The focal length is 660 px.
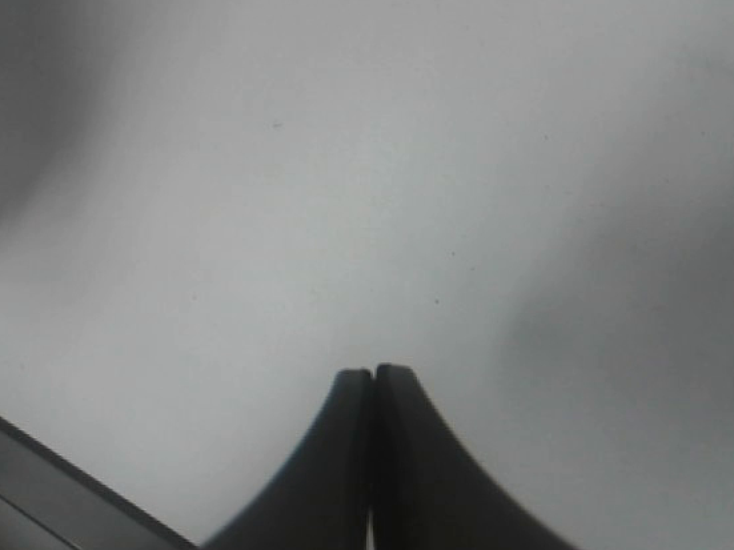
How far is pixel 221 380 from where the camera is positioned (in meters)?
0.247

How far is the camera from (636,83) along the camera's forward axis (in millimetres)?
202

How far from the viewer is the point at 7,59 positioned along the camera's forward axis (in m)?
0.255

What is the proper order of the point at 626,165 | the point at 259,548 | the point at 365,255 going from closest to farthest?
the point at 259,548 → the point at 626,165 → the point at 365,255

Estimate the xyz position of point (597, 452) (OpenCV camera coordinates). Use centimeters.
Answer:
(7.4, 5.6, 21.6)

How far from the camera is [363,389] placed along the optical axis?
10.6cm

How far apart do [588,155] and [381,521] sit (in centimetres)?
14.4

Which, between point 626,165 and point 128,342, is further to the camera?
point 128,342

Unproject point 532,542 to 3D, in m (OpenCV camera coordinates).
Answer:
(0.017, 0.027, 0.069)

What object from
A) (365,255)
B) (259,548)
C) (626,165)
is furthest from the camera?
(365,255)

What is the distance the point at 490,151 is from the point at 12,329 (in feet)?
0.647

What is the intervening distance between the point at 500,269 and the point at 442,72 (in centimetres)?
6.7

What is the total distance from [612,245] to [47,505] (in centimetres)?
23.5

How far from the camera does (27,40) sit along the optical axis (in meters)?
0.252

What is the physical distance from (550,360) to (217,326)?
118 mm

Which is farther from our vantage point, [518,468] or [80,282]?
[80,282]

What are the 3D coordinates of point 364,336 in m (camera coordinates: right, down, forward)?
(-0.001, 0.021, 0.231)

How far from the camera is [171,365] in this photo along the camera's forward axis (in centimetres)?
25.2

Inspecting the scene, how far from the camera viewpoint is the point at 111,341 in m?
0.257

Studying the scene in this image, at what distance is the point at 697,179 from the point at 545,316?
61 mm

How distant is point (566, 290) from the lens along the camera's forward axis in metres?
0.213

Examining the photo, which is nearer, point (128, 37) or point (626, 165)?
point (626, 165)

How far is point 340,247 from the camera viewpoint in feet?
0.755
